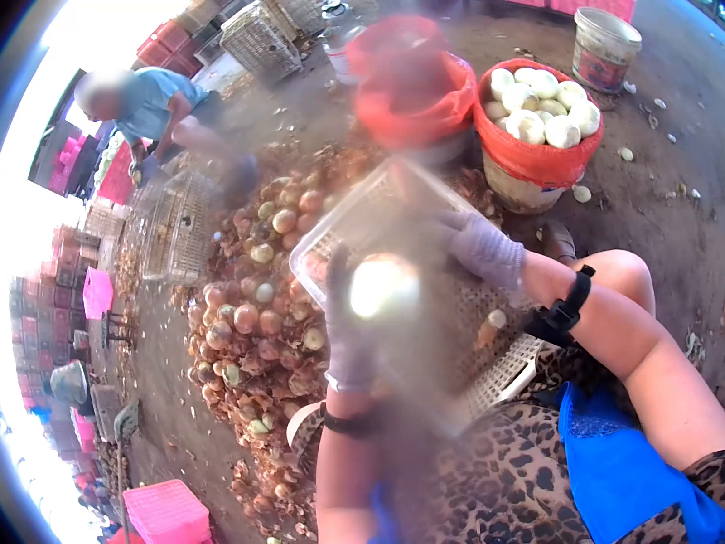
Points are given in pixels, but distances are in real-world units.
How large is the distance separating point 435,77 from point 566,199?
1.843ft

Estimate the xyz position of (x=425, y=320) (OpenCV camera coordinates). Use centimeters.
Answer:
(17.1, 13.4, 74.5)

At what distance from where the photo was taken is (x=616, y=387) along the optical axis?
0.233 meters

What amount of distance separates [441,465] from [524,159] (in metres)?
0.537

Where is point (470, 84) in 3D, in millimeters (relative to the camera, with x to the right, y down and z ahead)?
(223, -421, 482)

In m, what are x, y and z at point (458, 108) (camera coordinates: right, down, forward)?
(0.193, -0.353, 0.498)

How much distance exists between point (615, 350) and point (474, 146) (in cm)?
66.3

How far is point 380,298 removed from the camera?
0.291 meters

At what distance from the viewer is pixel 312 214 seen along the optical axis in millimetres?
985

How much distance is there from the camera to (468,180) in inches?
29.54

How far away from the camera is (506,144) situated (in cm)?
45.1

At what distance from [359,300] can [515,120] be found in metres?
0.481

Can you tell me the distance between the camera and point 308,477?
13.37 inches

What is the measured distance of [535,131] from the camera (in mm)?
423

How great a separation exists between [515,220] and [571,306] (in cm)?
57.3

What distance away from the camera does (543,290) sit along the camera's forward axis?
0.253m

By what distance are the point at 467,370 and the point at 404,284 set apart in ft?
1.675

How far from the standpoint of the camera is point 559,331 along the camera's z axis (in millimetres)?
274
